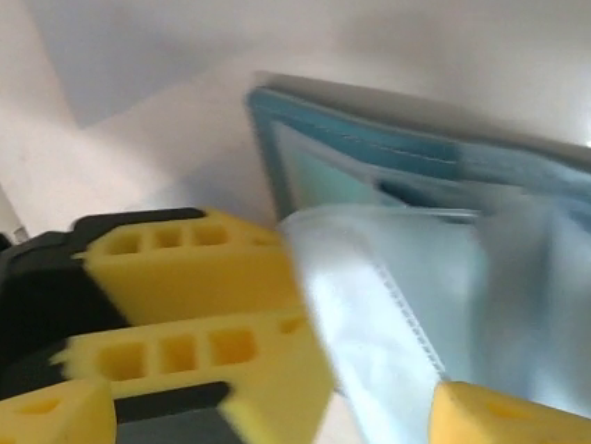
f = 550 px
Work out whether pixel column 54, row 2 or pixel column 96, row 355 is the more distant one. Pixel column 54, row 2.
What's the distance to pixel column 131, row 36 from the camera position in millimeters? About 167 mm.
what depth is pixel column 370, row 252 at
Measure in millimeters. About 103 mm.
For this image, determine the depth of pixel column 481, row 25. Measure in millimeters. About 83 mm.
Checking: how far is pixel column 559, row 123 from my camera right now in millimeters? About 82 mm.
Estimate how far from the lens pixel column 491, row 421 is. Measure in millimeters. About 77 mm.
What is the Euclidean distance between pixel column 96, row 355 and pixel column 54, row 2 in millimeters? About 146 mm.
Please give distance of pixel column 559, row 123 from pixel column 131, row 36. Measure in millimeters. About 132 mm.
